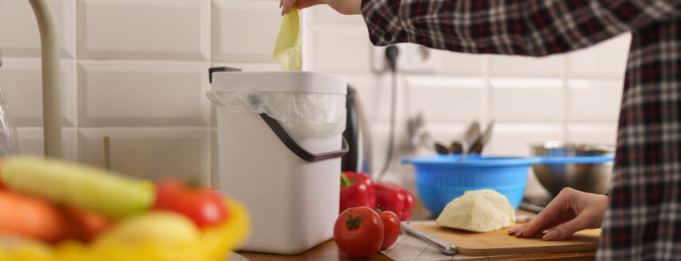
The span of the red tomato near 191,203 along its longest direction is six centimetres.
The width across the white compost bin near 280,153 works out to seventeen centimetres.
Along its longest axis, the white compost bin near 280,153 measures twenty-four centimetres.
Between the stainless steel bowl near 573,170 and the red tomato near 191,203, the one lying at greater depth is the stainless steel bowl.
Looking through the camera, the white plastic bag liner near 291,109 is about one hundred thirty-five centimetres away.
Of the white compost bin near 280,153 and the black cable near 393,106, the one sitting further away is the black cable.
